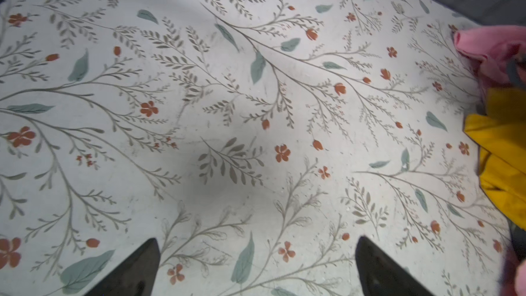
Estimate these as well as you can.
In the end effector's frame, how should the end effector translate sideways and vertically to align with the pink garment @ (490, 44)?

It's 34.5 centimeters to the right and 7.0 centimeters up in the gripper's frame.

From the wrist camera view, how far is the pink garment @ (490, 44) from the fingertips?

The gap is 43.0 centimeters.

